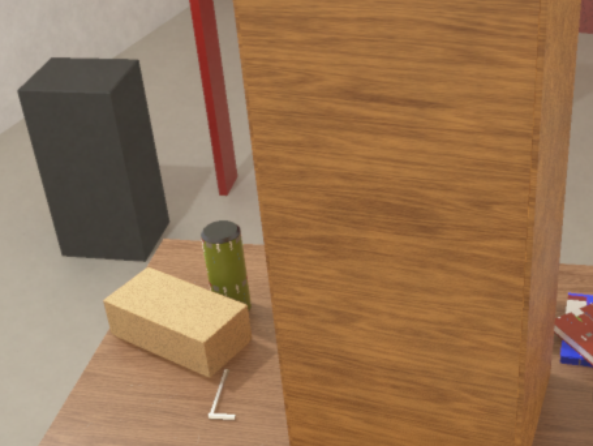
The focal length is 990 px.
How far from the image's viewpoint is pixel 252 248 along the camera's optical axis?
150.4 cm

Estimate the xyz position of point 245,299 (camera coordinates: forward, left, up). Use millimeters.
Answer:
(1351, 70, -105)

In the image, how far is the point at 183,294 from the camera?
4.327 feet

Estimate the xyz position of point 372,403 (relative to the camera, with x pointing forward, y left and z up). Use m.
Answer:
(1.041, -0.080, -0.192)

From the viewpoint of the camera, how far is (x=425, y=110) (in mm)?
829

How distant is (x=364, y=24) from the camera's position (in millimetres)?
808

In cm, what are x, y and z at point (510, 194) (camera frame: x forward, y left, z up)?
(84.2, -18.3, 2.4)

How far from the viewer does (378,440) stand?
1068 millimetres

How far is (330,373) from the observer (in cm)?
103.9

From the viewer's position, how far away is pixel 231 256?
4.270 ft

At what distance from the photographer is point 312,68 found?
2.783 ft

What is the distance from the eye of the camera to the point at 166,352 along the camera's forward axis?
129.4 cm
